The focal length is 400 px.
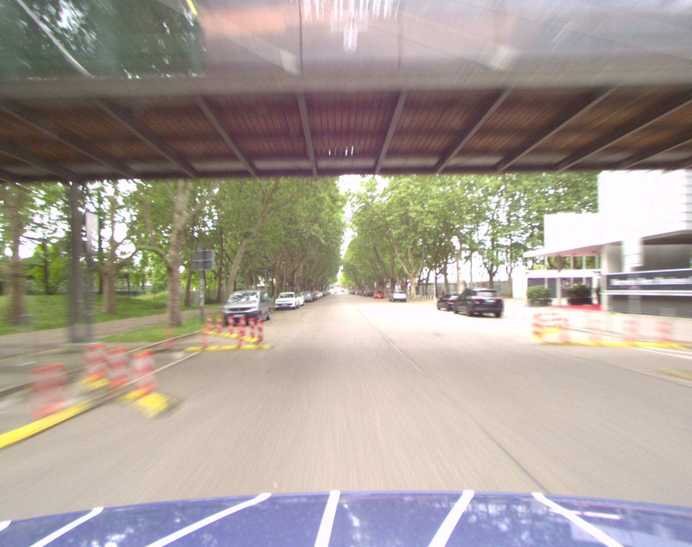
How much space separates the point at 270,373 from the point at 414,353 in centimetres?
389

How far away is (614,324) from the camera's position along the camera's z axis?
18.8m

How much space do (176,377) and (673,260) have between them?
2994 cm

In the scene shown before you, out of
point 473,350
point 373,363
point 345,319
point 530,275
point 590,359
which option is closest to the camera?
point 373,363

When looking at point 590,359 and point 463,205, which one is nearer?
point 590,359

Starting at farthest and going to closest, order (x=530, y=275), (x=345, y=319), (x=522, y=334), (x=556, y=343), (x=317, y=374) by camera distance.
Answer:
(x=530, y=275), (x=345, y=319), (x=522, y=334), (x=556, y=343), (x=317, y=374)

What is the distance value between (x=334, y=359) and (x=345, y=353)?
826mm

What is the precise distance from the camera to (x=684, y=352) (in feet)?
37.1

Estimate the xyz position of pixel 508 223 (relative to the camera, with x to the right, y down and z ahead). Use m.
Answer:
(21.80, -6.64, 54.55)

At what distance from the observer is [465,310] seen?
25.4m

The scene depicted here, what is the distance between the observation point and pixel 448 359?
917 cm

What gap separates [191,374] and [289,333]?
23.8ft

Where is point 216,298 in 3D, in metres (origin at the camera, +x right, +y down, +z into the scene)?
(-16.37, 3.21, 49.17)

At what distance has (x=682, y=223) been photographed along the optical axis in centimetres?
1921

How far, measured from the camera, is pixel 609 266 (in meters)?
25.5

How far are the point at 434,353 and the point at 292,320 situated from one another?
42.8ft

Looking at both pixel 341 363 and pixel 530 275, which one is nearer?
pixel 341 363

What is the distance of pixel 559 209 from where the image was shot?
51.9 m

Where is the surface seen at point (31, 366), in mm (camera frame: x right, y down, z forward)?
(-7708, 2272, 9317)

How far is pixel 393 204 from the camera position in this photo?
55956mm

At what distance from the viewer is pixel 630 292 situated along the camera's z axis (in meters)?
22.4

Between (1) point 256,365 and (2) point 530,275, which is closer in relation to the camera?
(1) point 256,365

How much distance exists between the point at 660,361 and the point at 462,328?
7.44 meters
